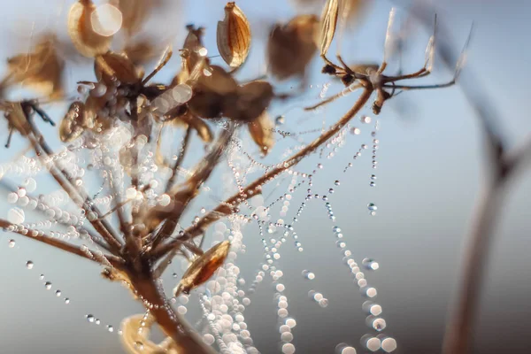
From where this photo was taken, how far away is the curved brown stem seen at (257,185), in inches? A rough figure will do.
4 in.
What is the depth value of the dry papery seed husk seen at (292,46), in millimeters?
91 mm.
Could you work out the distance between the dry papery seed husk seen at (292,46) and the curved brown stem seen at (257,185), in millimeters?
18 mm.
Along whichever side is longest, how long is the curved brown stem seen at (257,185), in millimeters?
35 mm.
